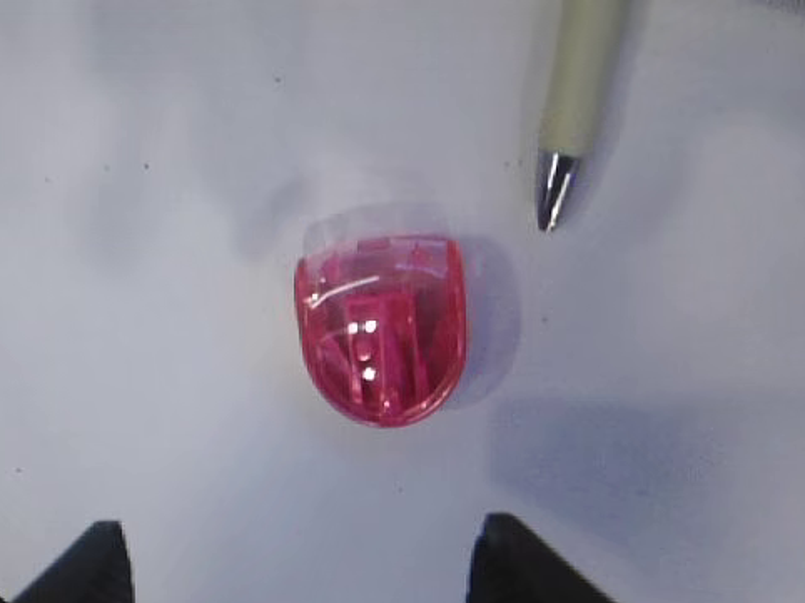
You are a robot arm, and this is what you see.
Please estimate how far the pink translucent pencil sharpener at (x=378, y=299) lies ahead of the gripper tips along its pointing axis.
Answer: 65 millimeters
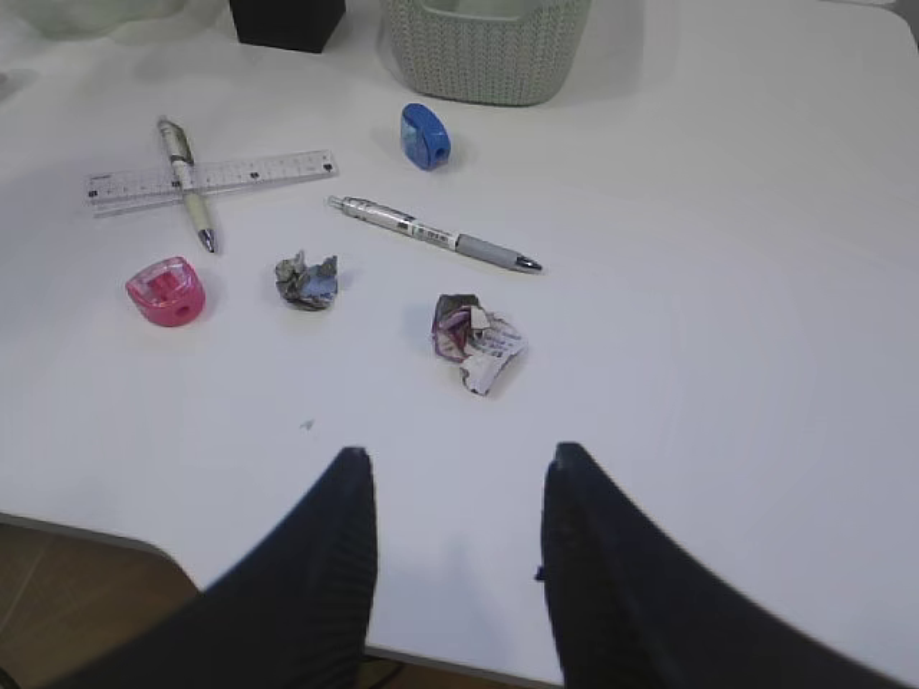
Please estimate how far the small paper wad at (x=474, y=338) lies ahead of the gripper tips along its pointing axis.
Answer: 249 millimeters
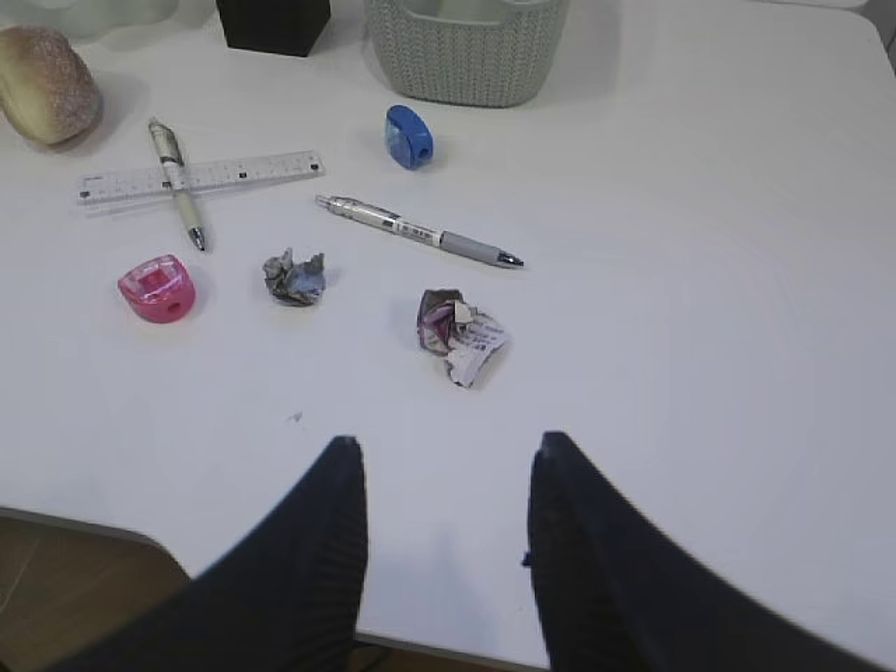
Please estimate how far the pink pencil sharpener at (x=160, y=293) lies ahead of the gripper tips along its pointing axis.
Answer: 274 millimeters
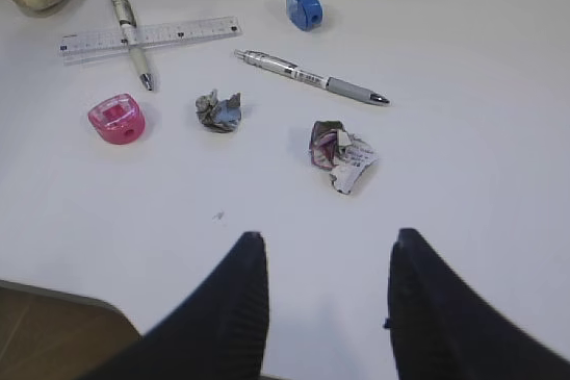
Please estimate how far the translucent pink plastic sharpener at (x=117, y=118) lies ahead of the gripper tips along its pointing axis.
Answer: 284 millimeters
